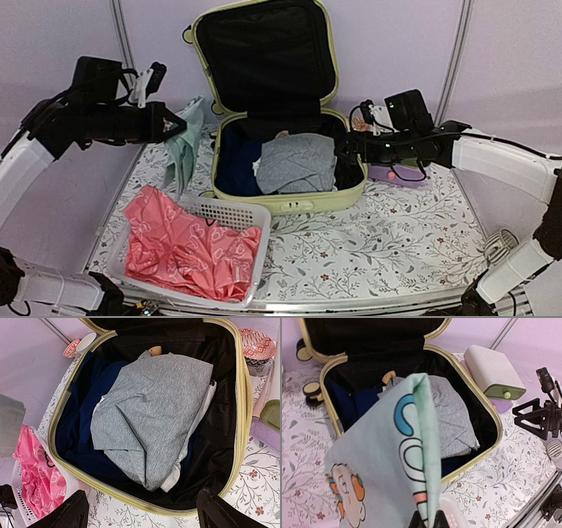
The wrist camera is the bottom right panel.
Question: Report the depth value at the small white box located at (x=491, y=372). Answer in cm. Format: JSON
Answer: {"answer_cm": 54.6}

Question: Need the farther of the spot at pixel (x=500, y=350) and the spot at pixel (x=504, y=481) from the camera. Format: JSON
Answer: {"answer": "spot at pixel (x=500, y=350)"}

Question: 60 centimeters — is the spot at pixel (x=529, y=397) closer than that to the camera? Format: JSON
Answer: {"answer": false}

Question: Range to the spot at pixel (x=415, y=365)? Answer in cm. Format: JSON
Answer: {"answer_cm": 57.9}

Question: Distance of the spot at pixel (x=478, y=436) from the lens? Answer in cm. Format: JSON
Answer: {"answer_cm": 55.1}

